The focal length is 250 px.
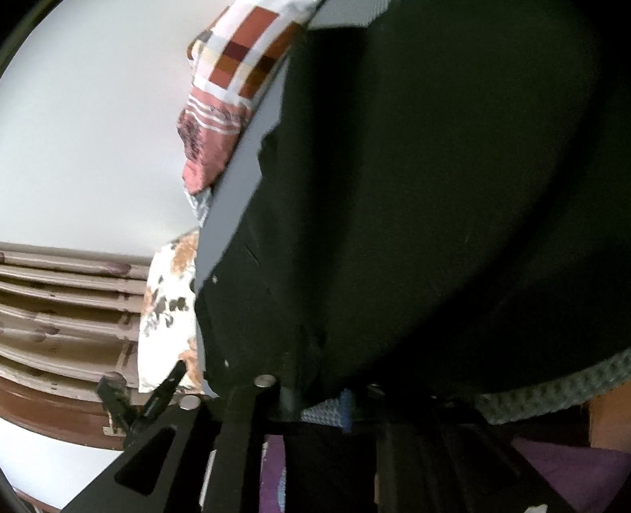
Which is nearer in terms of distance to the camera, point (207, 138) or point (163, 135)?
point (207, 138)

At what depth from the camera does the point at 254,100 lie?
35.3cm

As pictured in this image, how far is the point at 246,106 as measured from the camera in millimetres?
359

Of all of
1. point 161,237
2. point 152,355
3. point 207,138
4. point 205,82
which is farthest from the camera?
point 161,237

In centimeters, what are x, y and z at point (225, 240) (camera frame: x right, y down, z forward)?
(-14.8, -2.7, 38.8)

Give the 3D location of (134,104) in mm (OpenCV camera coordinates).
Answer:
(-467, -402, 418)

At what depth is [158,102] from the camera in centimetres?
44.3

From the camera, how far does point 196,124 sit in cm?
39.5

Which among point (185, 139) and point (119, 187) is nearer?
point (185, 139)

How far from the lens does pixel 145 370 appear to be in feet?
2.10

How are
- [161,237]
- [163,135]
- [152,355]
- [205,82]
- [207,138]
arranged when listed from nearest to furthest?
[205,82]
[207,138]
[163,135]
[152,355]
[161,237]

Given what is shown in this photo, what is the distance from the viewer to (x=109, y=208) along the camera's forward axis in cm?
67.4

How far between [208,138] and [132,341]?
933 millimetres

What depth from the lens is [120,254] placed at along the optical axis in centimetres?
90.5

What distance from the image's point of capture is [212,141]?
1.363 feet

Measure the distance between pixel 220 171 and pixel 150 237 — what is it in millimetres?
612

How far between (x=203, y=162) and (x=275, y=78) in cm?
23.5

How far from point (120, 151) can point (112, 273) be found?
25.86 inches

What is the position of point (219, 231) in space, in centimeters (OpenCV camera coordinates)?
(-18.5, -5.0, 45.1)

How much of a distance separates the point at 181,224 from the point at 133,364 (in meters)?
0.65

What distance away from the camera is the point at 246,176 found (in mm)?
332

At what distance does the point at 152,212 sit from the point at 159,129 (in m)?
0.36
